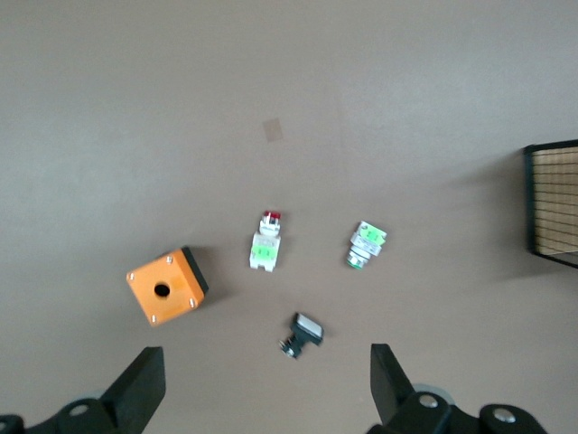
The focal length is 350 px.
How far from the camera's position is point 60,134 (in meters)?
0.49

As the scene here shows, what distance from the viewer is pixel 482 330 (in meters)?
0.53

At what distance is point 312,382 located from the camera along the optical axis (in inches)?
21.33

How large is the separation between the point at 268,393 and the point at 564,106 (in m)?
0.60

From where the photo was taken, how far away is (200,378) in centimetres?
54.2

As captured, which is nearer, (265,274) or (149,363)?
(149,363)

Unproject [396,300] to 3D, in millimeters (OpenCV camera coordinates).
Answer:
(157, 119, 523)

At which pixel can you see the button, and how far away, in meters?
(265, 244), 0.486 meters

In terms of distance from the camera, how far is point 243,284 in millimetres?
520

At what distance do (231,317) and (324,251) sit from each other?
0.565 ft

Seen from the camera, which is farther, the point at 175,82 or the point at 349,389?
the point at 349,389

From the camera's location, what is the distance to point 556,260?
464 millimetres

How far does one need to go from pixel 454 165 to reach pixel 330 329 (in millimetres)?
300

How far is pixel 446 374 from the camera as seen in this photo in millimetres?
539

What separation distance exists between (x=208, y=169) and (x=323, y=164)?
164mm

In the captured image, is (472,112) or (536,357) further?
(536,357)

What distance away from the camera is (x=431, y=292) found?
521 millimetres

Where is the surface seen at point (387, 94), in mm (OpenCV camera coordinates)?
(133, -175, 482)
